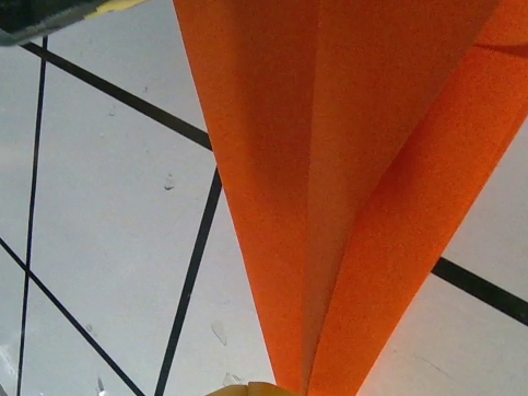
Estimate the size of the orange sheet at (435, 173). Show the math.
Actual size ≈ 7.8 cm
Edge pixels: (310, 379), (508, 55)
Size in pixels = √((508 - 310)² + (379 - 55)²) = 380 px
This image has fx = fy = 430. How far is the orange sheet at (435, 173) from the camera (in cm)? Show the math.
Depth = focal length × actual size / size in pixels = 430 × 7.8 / 380 = 8.8 cm
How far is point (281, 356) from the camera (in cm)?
11.1
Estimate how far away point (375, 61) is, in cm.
8.2
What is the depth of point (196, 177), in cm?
12.4
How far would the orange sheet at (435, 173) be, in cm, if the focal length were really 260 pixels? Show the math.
Depth = focal length × actual size / size in pixels = 260 × 7.8 / 380 = 5.3 cm
